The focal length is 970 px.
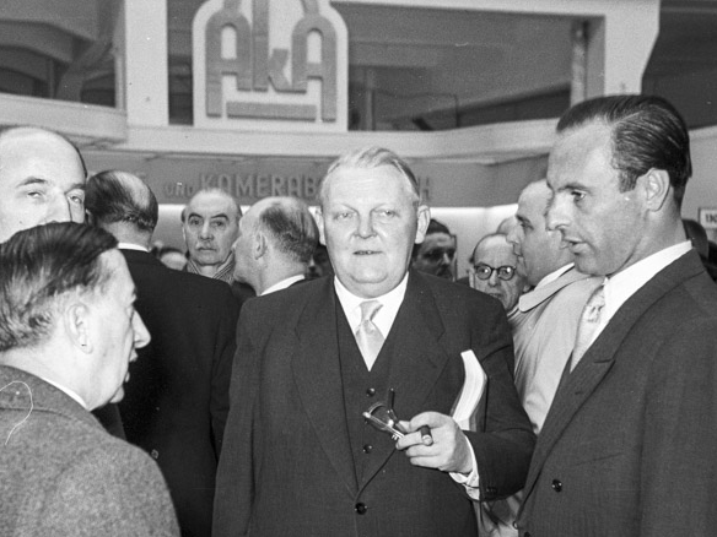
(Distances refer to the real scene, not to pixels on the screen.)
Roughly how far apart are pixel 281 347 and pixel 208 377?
959 mm

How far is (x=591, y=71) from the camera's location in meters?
14.4

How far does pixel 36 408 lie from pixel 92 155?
37.8 feet

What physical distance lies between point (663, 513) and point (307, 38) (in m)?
11.4

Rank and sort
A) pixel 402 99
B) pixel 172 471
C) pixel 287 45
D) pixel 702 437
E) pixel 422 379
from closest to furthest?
pixel 702 437 < pixel 422 379 < pixel 172 471 < pixel 287 45 < pixel 402 99

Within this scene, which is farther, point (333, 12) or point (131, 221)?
point (333, 12)

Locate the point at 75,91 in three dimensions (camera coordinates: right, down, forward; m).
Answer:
(-5.38, -3.37, 18.44)

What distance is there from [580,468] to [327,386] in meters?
0.67

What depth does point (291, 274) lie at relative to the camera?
12.6 feet

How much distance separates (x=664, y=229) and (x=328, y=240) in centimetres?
81

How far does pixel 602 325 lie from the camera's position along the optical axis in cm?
197

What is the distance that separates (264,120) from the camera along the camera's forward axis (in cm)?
1249

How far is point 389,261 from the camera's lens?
7.60 feet

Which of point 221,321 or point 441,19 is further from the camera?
point 441,19

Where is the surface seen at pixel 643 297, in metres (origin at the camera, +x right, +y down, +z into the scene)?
(0.54, 0.05, 1.84)

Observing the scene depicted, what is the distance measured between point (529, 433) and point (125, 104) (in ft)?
35.2

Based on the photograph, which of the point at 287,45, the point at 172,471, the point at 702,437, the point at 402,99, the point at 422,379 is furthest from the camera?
the point at 402,99

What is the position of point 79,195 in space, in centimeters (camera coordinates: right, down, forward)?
(-63, -16, 217)

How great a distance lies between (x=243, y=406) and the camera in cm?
232

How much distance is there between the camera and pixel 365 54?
723 inches

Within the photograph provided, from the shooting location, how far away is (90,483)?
1204mm

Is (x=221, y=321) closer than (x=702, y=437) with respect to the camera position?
No

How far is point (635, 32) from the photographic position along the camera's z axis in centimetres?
1426
